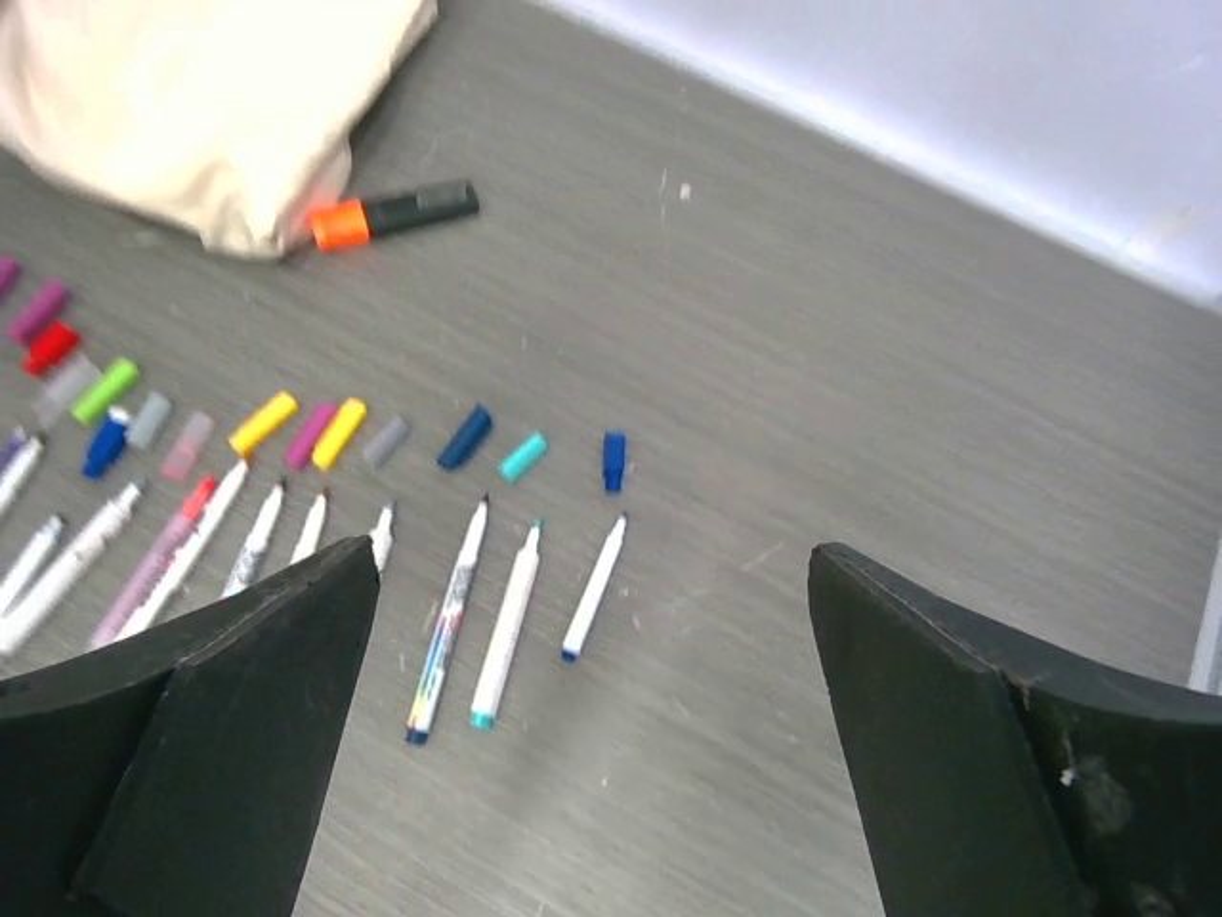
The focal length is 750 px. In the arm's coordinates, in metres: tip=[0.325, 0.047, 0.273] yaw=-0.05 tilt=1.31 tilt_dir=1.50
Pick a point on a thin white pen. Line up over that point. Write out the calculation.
Thin white pen: pixel (493, 673)
Where the gripper would land: (551, 714)
Offset right in the image ≈ -0.030 m
Offset up in the image ≈ 0.019 m
Image right, in the arm's axes = (cos(yaw), sin(yaw)) = (cos(-0.05), sin(-0.05)) = (0.999, -0.050)
Image up, in the arm's axes = (-sin(yaw), cos(yaw)) = (0.050, 0.999)
Move = offset right × image right + offset up × image up = -0.030 × (0.999, -0.050) + 0.019 × (0.050, 0.999) = (-0.029, 0.020) m
Goal = tip + move = (0.325, 0.047) + (-0.029, 0.020) = (0.296, 0.067) m
Distance to move = √((-0.029)² + 0.020²) = 0.035 m
Lined up already (within 0.02 m)? 0.035 ≥ 0.02, so no
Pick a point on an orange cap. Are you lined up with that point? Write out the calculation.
Orange cap: pixel (337, 228)
Where the gripper would land: (551, 714)
Offset right in the image ≈ -0.143 m
Offset up in the image ≈ 0.286 m
Image right, in the arm's axes = (cos(yaw), sin(yaw)) = (cos(-0.05), sin(-0.05)) = (0.999, -0.050)
Image up, in the arm's axes = (-sin(yaw), cos(yaw)) = (0.050, 0.999)
Move = offset right × image right + offset up × image up = -0.143 × (0.999, -0.050) + 0.286 × (0.050, 0.999) = (-0.129, 0.293) m
Goal = tip + move = (0.325, 0.047) + (-0.129, 0.293) = (0.196, 0.340) m
Distance to move = √((-0.129)² + 0.293²) = 0.320 m
Lined up (within 0.02 m)? 0.320 ≥ 0.02, so no
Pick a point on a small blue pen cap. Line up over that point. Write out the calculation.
Small blue pen cap: pixel (461, 447)
Where the gripper would land: (551, 714)
Offset right in the image ≈ -0.055 m
Offset up in the image ≈ 0.142 m
Image right, in the arm's axes = (cos(yaw), sin(yaw)) = (cos(-0.05), sin(-0.05)) = (0.999, -0.050)
Image up, in the arm's axes = (-sin(yaw), cos(yaw)) = (0.050, 0.999)
Move = offset right × image right + offset up × image up = -0.055 × (0.999, -0.050) + 0.142 × (0.050, 0.999) = (-0.048, 0.145) m
Goal = tip + move = (0.325, 0.047) + (-0.048, 0.145) = (0.277, 0.192) m
Distance to move = √((-0.048)² + 0.145²) = 0.153 m
Lined up already (within 0.02 m)? 0.153 ≥ 0.02, so no
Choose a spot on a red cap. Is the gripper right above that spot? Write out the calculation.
Red cap: pixel (58, 342)
Where the gripper would land: (551, 714)
Offset right in the image ≈ -0.293 m
Offset up in the image ≈ 0.200 m
Image right, in the arm's axes = (cos(yaw), sin(yaw)) = (cos(-0.05), sin(-0.05)) = (0.999, -0.050)
Image up, in the arm's axes = (-sin(yaw), cos(yaw)) = (0.050, 0.999)
Move = offset right × image right + offset up × image up = -0.293 × (0.999, -0.050) + 0.200 × (0.050, 0.999) = (-0.283, 0.214) m
Goal = tip + move = (0.325, 0.047) + (-0.283, 0.214) = (0.042, 0.261) m
Distance to move = √((-0.283)² + 0.214²) = 0.355 m
Lined up (within 0.02 m)? 0.355 ≥ 0.02, so no
